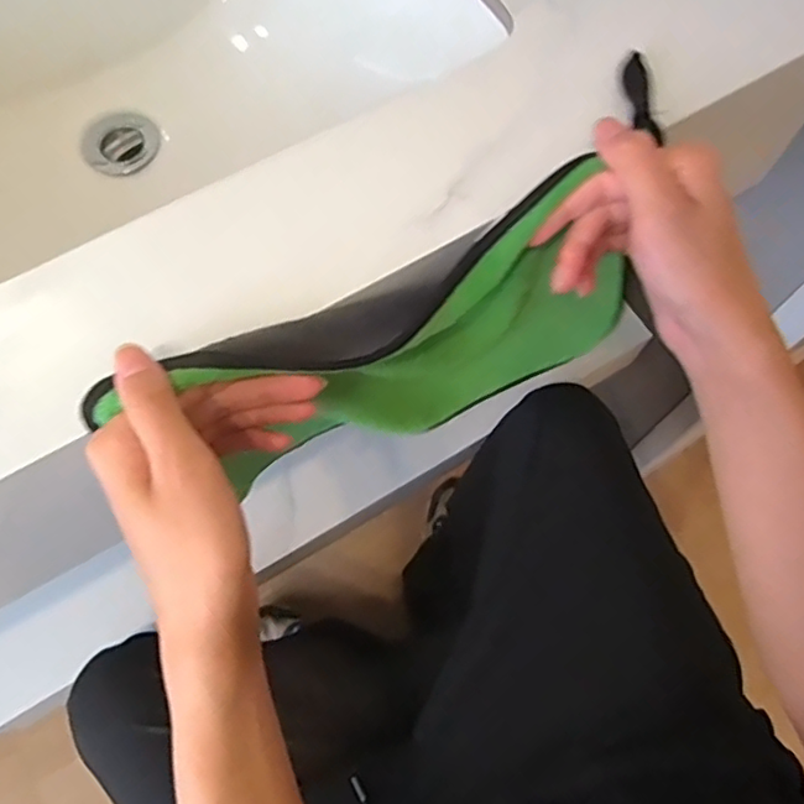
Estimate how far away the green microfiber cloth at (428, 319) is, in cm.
37.6
